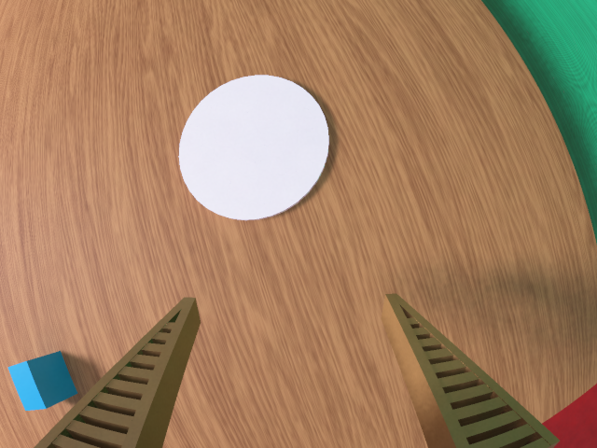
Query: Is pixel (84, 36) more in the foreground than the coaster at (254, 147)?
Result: Nope
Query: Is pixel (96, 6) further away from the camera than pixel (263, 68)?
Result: Yep
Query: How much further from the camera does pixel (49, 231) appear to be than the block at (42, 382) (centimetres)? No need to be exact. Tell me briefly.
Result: By about 4 centimetres.
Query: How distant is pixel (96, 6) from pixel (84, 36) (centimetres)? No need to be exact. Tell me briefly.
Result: About 5 centimetres.
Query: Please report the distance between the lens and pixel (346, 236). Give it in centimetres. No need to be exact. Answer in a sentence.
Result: The depth is 17 centimetres.
